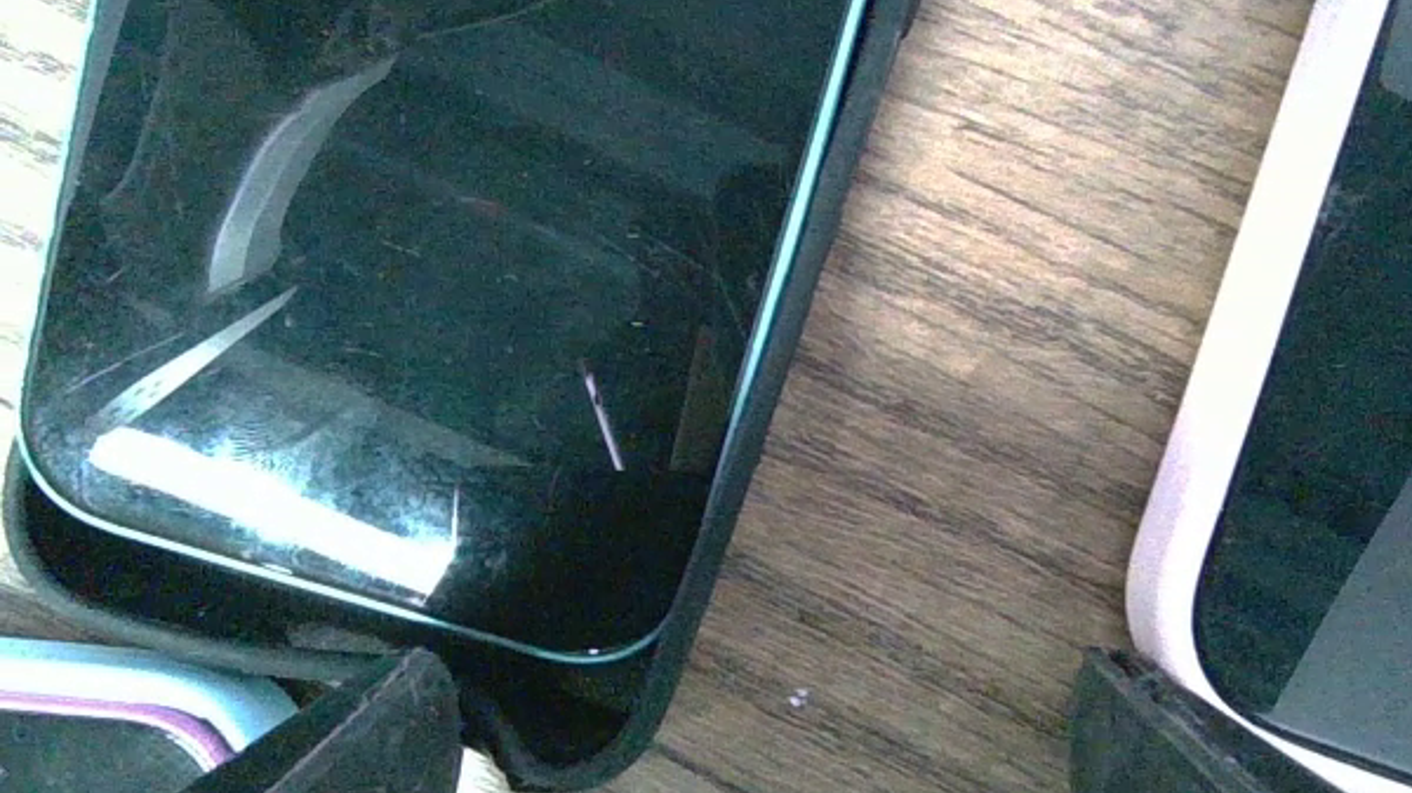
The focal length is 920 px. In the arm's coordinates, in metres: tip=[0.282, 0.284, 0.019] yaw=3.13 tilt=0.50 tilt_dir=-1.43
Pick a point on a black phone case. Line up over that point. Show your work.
Black phone case: pixel (561, 728)
Going straight down, the gripper lands at: (767, 694)
Error right in the picture ≈ -0.021 m
Error up in the picture ≈ -0.003 m
Picture right, in the arm's axes = (cos(yaw), sin(yaw)) = (cos(3.13), sin(3.13)) = (-1.000, 0.012)
Picture up, in the arm's axes = (-sin(yaw), cos(yaw)) = (-0.012, -1.000)
Move = error right × picture right + error up × picture up = -0.021 × (-1.000, 0.012) + (-0.003) × (-0.012, -1.000) = (0.021, 0.003) m
Target = tip + move = (0.282, 0.284) + (0.021, 0.003) = (0.303, 0.287) m
Length of the move = √(0.021² + 0.003²) = 0.021 m
Lined up to begin with (within 0.02 m)? 0.021 ≥ 0.02, so no
